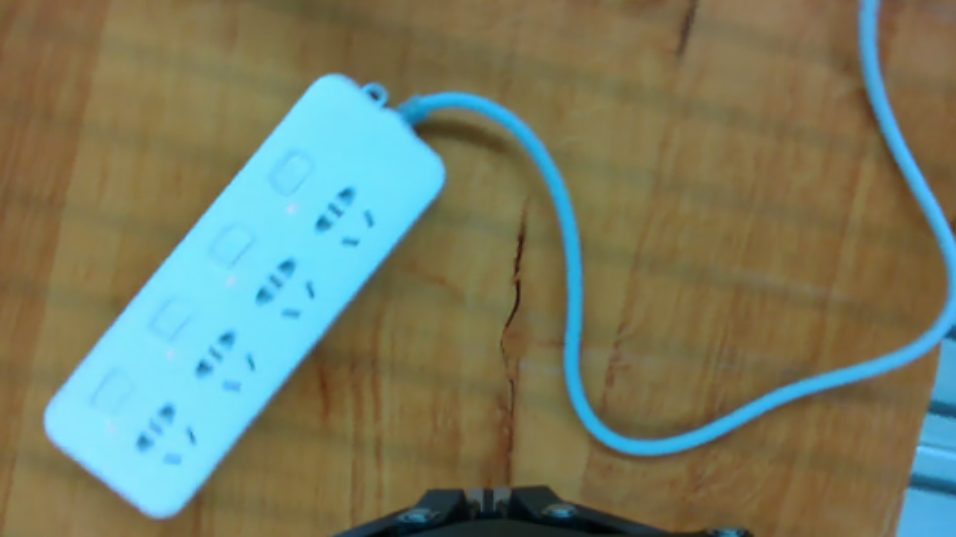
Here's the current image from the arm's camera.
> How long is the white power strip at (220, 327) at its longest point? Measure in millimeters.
212 mm.
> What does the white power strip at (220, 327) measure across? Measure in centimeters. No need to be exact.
7 cm.
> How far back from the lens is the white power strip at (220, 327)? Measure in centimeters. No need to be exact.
37 cm.
